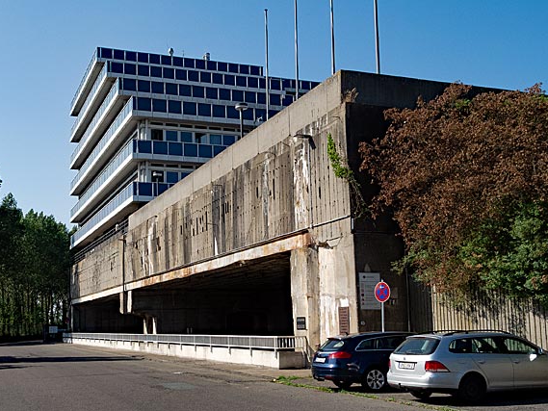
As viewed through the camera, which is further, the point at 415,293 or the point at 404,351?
the point at 415,293

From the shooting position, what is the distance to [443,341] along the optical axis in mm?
14458

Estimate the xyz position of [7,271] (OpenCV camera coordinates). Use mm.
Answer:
(-29158, 7263, 79909)

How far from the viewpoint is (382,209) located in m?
22.2

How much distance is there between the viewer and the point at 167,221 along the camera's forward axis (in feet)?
138

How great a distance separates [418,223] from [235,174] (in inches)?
495

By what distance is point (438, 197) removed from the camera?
62.4 feet

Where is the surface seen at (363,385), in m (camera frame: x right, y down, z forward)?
(2.12, 4.26, 17.27)

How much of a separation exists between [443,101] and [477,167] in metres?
3.55

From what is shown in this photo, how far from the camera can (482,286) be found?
19.1 meters

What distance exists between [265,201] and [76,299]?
50113 mm

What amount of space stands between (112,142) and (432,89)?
2112 inches

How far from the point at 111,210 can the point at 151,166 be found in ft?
21.4

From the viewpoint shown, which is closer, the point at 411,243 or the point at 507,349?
the point at 507,349

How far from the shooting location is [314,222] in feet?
81.1

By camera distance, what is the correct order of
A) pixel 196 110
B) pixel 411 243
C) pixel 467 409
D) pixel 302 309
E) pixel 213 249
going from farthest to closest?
pixel 196 110 → pixel 213 249 → pixel 302 309 → pixel 411 243 → pixel 467 409

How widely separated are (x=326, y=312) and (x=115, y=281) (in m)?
33.9

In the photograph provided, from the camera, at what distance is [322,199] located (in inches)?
955

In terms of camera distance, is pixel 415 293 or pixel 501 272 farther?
pixel 415 293

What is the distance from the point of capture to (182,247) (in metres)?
39.2

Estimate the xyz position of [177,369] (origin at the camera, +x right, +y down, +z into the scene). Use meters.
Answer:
(-3.64, 6.18, 27.57)

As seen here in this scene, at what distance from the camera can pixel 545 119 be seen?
17.8 meters

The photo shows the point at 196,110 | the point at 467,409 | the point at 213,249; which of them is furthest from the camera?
the point at 196,110
